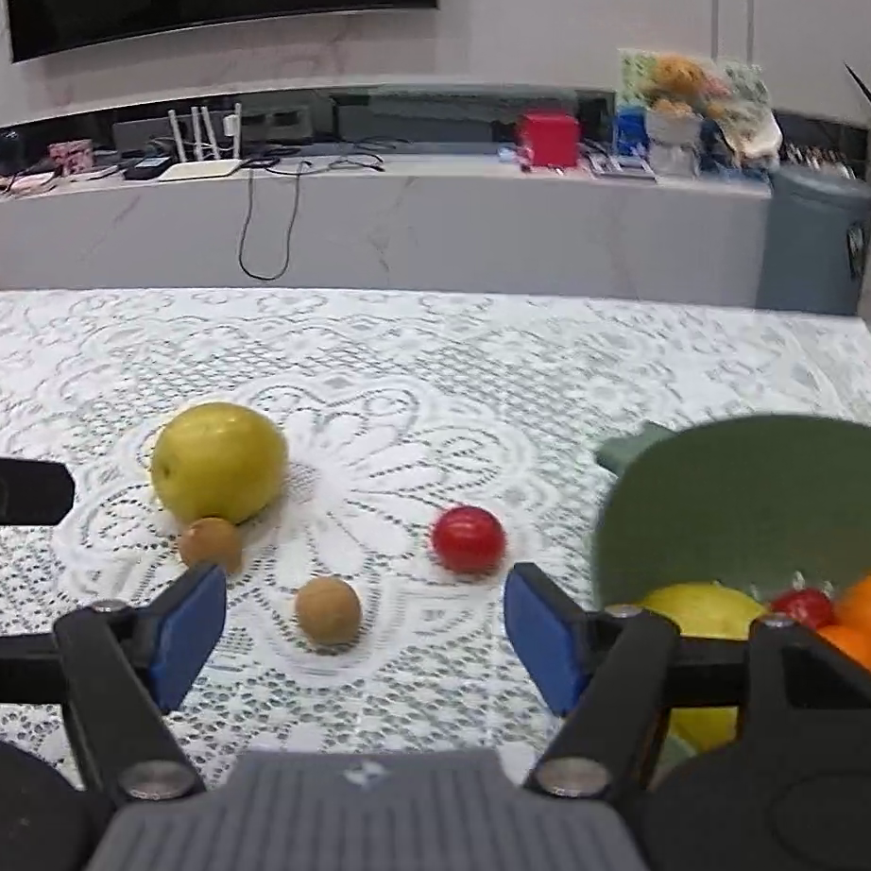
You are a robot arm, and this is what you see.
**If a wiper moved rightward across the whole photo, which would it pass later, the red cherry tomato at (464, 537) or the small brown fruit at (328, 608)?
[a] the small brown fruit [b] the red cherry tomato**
b

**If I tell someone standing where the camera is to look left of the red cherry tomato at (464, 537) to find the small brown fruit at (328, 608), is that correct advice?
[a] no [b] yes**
b

